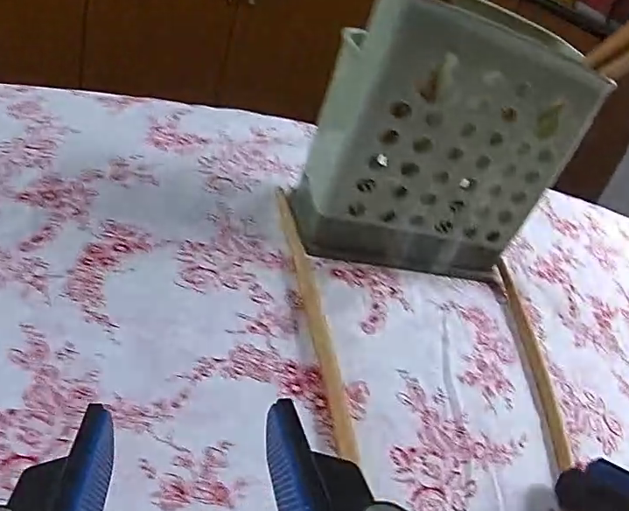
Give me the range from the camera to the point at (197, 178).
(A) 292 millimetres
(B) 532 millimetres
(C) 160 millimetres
(A) 292 millimetres

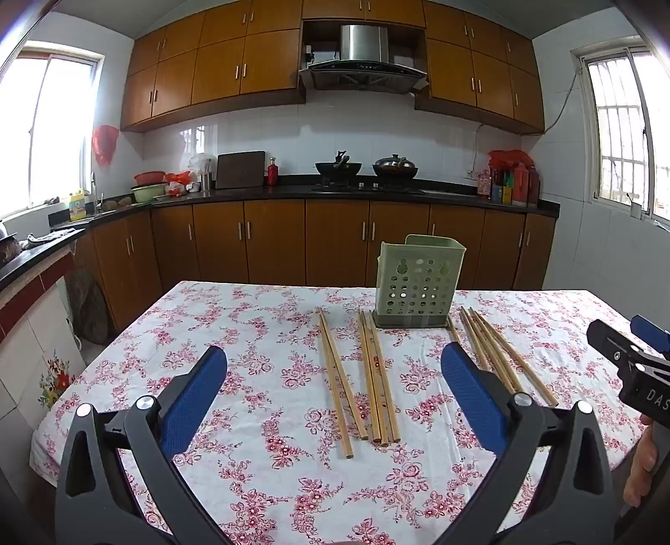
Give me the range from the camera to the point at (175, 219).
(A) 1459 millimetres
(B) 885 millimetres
(A) 1459 millimetres

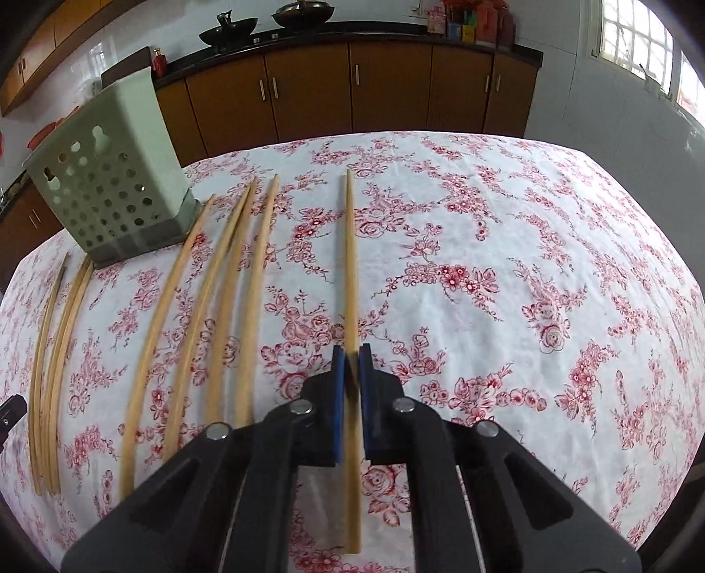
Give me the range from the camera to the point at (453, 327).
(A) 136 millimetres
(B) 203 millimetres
(A) 136 millimetres

